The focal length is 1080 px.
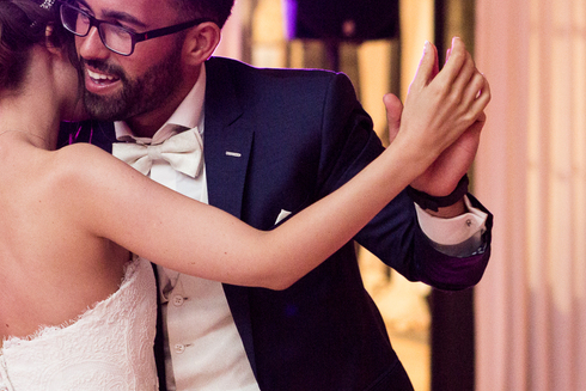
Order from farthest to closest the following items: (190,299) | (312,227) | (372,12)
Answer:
(372,12) > (190,299) > (312,227)

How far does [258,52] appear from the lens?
5457mm

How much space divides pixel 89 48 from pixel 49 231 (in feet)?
1.08

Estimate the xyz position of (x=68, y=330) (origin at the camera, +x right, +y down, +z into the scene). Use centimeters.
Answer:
(-32, 19, 152)

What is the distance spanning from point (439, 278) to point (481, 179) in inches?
141

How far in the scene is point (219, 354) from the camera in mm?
1752

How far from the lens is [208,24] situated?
1763 millimetres

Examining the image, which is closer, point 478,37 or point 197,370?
point 197,370

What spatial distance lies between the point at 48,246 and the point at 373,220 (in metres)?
0.55

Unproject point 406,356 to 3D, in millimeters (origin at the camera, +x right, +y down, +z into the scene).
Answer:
(595, 855, 5819)

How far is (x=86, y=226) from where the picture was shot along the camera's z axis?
4.74 feet

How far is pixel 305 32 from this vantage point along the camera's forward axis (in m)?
4.64

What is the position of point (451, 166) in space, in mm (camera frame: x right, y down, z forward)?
(219, -40, 1520)

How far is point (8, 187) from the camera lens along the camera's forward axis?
1.47 meters

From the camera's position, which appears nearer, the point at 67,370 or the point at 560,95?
the point at 67,370

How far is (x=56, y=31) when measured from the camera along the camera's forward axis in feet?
5.25

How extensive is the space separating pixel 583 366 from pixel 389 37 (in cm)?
192

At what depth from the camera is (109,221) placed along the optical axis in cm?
142

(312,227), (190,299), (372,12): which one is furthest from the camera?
(372,12)

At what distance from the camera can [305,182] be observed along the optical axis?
1.76 m

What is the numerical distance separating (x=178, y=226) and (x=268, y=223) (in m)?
0.32

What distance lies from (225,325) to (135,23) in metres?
0.51

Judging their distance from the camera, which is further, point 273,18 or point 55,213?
point 273,18
